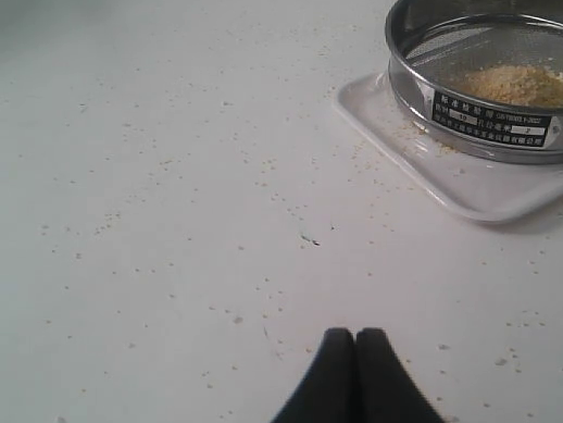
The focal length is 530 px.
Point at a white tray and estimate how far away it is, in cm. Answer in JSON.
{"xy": [482, 189], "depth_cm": 34.5}
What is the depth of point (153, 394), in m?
0.246
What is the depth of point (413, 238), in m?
0.318
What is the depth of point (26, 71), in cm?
48.2
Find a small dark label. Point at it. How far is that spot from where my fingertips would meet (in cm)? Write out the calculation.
Where the fingertips would meet: at (353, 367), depth ≈ 12.0 cm
Small dark label: at (489, 124), depth ≈ 33.8 cm
Forward = object depth - fingertip depth = 33.8 - 12.0 = 21.8 cm
Right of the fingertips ≈ 8.9 cm
Down from the fingertips ≈ -9.5 cm
Straight-line distance = √(forward² + right² + down²) = √(21.8² + 8.9² + (-9.5)²) = 25.4 cm
